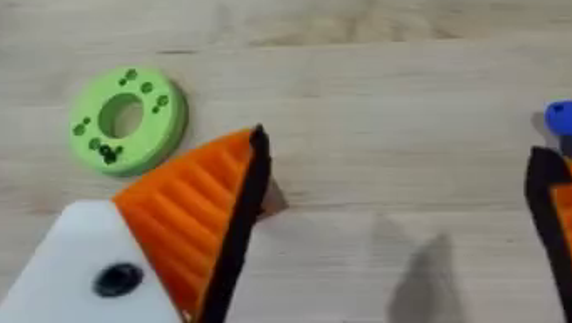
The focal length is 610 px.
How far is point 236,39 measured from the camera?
0.516 m

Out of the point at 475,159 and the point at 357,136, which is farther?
the point at 357,136

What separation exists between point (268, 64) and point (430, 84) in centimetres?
13.3

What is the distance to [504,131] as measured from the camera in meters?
0.428

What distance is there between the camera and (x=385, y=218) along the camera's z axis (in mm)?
436

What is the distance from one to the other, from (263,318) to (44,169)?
8.74 inches

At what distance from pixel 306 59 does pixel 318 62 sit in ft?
0.034

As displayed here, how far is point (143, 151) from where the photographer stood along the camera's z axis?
1.594 ft

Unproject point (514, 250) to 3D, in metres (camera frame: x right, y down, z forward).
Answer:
(0.155, 0.061, 0.403)

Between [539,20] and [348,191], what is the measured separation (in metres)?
0.198

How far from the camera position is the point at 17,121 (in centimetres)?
55.2

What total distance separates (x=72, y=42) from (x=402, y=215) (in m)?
0.326

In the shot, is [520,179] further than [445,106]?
No

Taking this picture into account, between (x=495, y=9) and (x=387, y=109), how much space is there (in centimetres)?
11.9

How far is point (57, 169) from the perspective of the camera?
20.73 inches

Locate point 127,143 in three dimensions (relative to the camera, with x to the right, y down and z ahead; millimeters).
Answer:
(-117, -15, 492)

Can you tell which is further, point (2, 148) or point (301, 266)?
point (2, 148)

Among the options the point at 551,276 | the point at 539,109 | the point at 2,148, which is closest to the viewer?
the point at 551,276

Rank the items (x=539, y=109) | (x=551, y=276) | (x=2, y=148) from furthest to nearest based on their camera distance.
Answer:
(x=2, y=148) → (x=539, y=109) → (x=551, y=276)

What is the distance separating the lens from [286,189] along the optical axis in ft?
1.523

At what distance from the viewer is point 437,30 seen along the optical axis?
465mm

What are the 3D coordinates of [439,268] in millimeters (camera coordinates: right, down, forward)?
(105, 74, 415)

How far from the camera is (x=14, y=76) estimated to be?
56.8 centimetres
